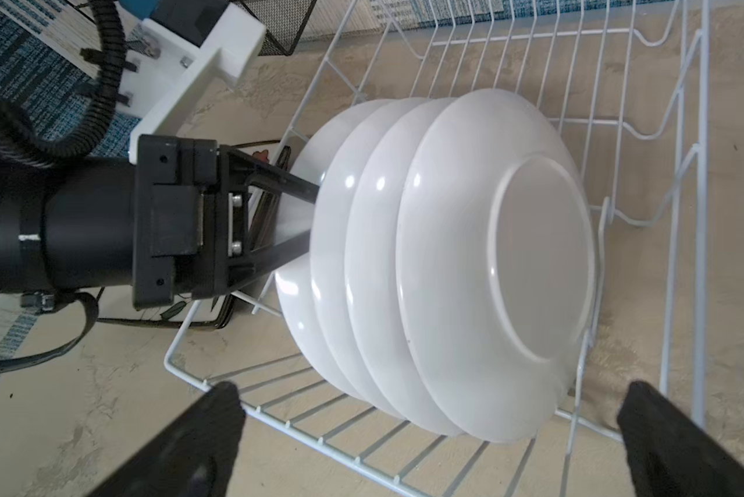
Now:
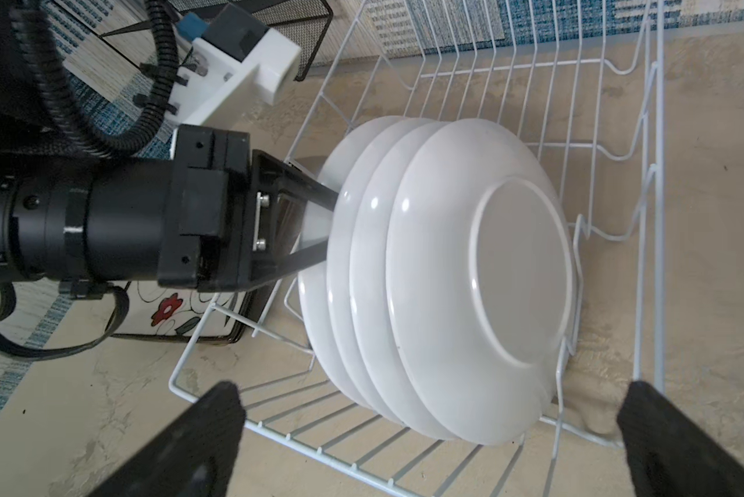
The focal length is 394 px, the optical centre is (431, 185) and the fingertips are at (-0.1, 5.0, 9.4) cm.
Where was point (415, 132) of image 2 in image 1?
[418, 110]
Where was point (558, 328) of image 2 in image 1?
[578, 321]
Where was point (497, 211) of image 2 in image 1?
[518, 193]
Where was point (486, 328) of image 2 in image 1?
[504, 320]
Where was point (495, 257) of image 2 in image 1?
[515, 243]
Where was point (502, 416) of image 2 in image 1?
[517, 412]
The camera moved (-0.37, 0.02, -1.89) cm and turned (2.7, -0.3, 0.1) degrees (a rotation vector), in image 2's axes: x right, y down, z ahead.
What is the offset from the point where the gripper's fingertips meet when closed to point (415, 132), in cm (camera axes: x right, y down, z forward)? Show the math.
Same point in image 1: (418, 110)
Lens distortion: small
With the camera's turn undone = (418, 110) rotated by (-2.7, 0.3, -0.1) degrees = (420, 129)
Parallax in x = 420 - 415 = 5 px, too small to triangulate
Estimated depth: about 25.1 cm
Right of the camera: about -1.0 cm
Down from the camera: about -3.1 cm
Offset = (right, down, depth) - fingertips = (-1.0, -3.1, 25.1) - (-0.1, 5.0, 9.4) = (-0.9, -8.1, 15.7) cm
Between the fingers? no
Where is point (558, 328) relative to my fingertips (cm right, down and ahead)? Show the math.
Same point in image 1: (578, 321)
Lens distortion: small, but non-square pixels can throw off triangulation
Estimated depth: about 26.7 cm
Right of the camera: about 8.6 cm
Down from the camera: about 9.1 cm
Offset = (right, down, depth) - fingertips = (8.6, 9.1, 26.7) - (-0.1, 5.0, 9.4) = (8.7, 4.1, 17.3) cm
Between the fingers? no
